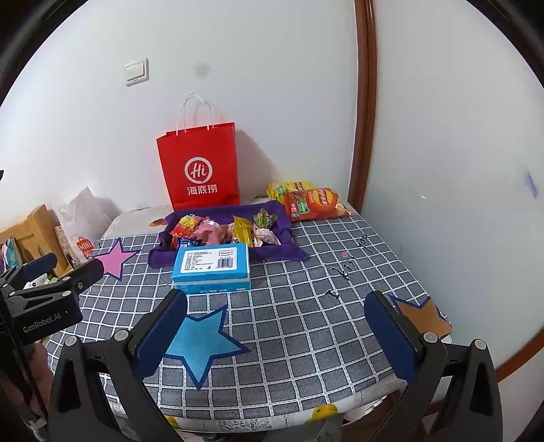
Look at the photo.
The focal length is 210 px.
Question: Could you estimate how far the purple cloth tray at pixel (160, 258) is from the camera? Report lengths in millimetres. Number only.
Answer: 447

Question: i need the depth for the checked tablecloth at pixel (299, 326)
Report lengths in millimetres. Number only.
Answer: 339

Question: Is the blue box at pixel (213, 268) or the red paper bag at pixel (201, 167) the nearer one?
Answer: blue box

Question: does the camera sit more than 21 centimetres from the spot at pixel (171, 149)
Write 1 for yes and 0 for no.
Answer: 1

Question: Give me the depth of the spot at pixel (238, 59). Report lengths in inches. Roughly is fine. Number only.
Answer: 19

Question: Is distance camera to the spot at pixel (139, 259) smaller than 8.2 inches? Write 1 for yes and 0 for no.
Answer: 0

